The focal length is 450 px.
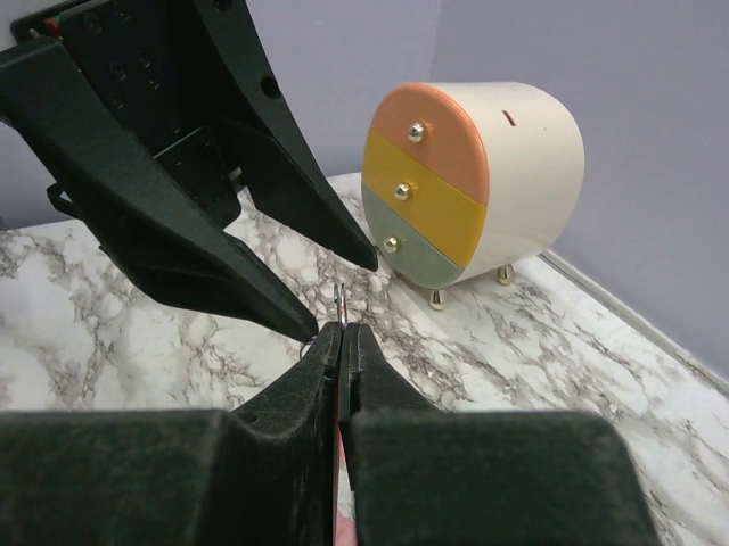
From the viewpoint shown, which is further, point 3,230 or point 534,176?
point 3,230

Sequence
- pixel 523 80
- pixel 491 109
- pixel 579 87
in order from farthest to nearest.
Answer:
pixel 523 80 → pixel 579 87 → pixel 491 109

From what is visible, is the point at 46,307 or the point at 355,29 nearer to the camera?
the point at 46,307

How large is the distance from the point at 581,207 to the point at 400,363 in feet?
1.275

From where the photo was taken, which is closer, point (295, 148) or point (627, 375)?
point (295, 148)

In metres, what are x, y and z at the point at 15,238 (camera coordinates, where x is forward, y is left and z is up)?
(0.602, 0.477, 0.050)

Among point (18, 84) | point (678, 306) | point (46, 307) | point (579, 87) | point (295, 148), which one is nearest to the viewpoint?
point (18, 84)

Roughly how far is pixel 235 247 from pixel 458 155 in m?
0.357

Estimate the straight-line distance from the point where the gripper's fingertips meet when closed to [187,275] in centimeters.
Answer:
7.8

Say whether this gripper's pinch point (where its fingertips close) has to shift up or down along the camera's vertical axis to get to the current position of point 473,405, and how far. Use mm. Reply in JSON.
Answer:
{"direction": "down", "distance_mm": 120}

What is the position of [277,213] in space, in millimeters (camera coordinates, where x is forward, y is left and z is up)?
(205, 41, 28)

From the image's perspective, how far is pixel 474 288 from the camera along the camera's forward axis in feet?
2.077

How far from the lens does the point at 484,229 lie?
0.471 meters

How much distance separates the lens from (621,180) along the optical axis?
2.012 ft

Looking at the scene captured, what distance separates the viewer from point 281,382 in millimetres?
93

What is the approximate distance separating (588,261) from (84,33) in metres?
0.700

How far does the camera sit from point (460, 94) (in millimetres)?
475

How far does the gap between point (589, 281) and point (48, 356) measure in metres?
0.703

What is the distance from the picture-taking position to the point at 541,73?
0.676 meters

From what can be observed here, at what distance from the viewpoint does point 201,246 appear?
148mm

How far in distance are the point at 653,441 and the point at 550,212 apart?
271 mm

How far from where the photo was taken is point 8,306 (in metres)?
0.506

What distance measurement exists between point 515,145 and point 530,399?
10.80 inches

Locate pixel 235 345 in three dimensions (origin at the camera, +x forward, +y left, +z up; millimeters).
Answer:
(501, 147, -78)

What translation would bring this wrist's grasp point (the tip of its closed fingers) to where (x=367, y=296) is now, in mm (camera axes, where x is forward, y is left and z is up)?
(444, -8, -10)

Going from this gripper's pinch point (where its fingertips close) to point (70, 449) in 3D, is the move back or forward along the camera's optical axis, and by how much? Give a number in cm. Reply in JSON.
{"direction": "back", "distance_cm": 11.7}

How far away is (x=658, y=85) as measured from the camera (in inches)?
21.47
